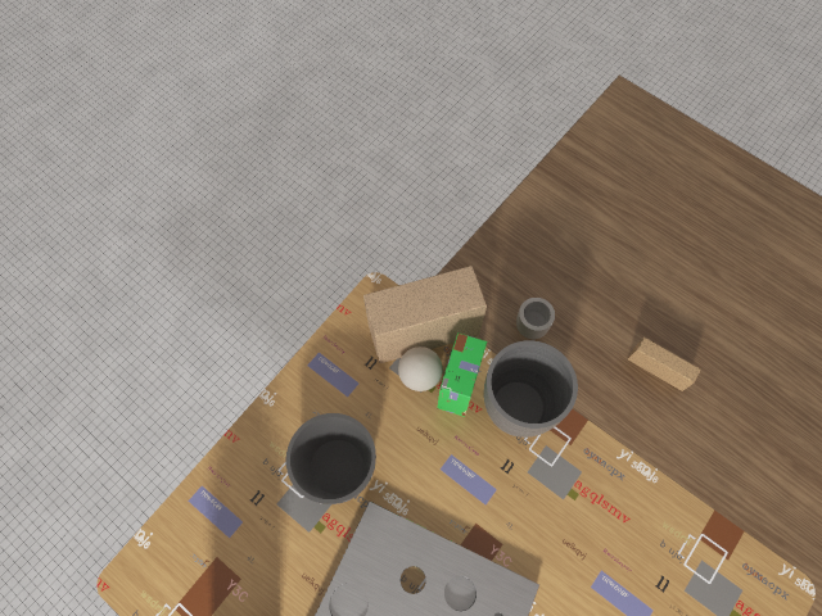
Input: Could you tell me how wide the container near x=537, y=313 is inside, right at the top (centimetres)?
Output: About 2.5 centimeters.
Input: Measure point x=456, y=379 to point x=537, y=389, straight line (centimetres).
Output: About 9.5 centimeters.
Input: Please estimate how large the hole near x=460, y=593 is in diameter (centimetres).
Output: About 2.6 centimeters.
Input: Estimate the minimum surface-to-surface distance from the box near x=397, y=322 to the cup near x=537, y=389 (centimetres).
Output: About 4.1 centimeters.
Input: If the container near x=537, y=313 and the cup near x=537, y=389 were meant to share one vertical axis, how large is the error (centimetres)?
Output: About 8.5 centimeters.
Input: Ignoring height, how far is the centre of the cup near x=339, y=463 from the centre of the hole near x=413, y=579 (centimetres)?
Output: About 11.3 centimeters.
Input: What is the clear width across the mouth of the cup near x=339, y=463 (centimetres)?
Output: About 6.6 centimeters.
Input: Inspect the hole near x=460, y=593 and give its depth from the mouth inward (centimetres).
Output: About 0.9 centimeters.
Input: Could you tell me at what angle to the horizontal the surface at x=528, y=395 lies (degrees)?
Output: About 1 deg.
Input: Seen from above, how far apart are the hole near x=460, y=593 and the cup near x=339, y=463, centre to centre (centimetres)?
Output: About 14.5 centimeters.
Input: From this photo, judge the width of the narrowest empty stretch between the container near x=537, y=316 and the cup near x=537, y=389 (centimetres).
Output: About 3.7 centimeters.
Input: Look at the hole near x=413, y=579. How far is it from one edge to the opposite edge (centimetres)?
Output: About 2.1 centimeters.
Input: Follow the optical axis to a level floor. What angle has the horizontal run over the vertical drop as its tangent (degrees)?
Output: About 23 deg.
